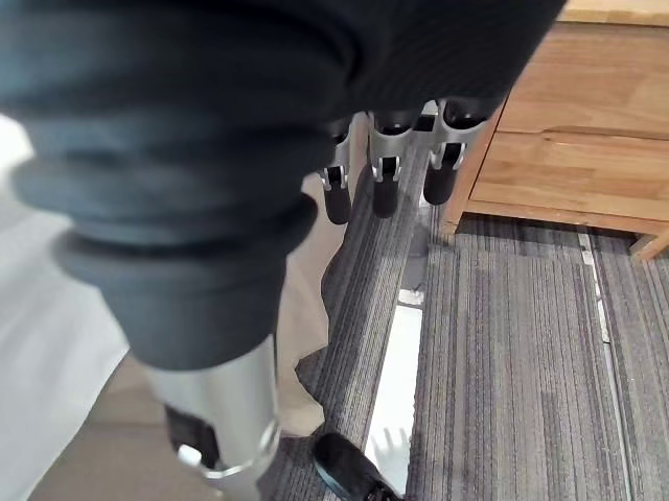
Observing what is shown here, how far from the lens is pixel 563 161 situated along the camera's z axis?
56.6 cm

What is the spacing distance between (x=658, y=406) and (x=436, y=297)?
423 millimetres

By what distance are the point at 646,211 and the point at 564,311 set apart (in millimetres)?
239

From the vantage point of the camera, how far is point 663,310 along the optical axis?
0.68 m

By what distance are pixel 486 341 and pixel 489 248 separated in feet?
0.76

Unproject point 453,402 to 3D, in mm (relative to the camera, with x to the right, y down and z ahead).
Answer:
(245, 248, 604)

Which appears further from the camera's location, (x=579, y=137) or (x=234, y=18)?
(x=579, y=137)

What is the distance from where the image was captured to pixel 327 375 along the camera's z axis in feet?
2.10

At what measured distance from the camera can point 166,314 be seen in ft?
0.21

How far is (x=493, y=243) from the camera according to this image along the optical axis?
0.78 meters

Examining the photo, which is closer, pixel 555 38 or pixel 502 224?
pixel 555 38

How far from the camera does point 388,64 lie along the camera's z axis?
0.206 feet

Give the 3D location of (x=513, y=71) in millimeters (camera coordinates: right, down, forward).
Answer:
(42, -42, 71)

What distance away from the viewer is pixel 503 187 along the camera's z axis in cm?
64.3

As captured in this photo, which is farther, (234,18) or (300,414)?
(300,414)

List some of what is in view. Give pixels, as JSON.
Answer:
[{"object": "wooden cabinet", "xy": [575, 125]}]

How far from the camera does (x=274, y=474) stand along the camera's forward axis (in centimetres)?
57.5

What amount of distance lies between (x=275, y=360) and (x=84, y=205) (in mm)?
57
